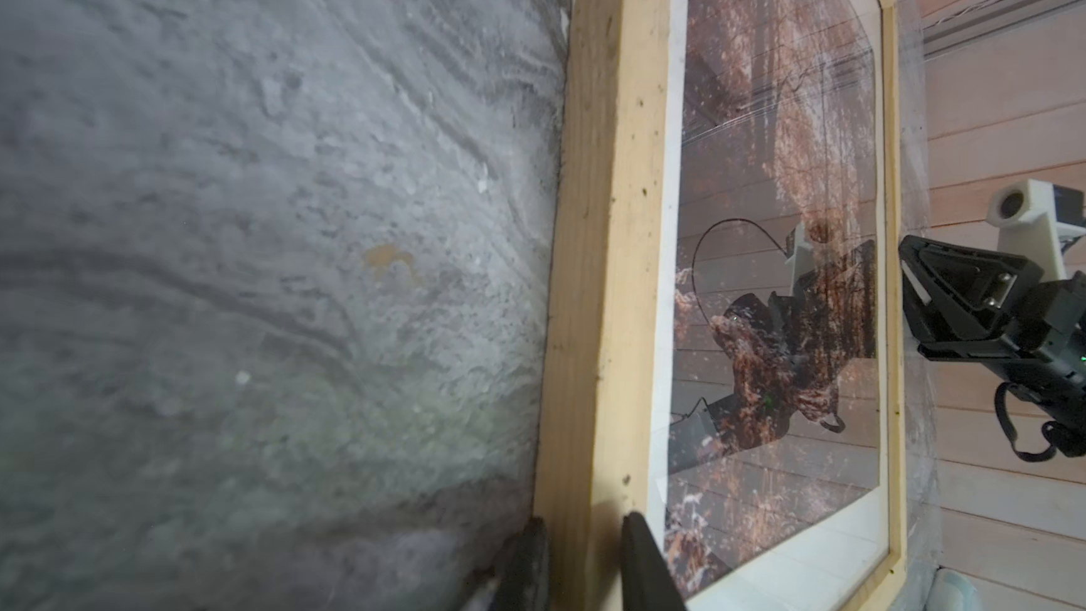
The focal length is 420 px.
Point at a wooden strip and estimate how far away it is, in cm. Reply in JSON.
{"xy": [975, 551], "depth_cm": 58.8}
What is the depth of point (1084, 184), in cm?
54.3
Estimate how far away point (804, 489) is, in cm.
20.4
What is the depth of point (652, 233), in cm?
11.1
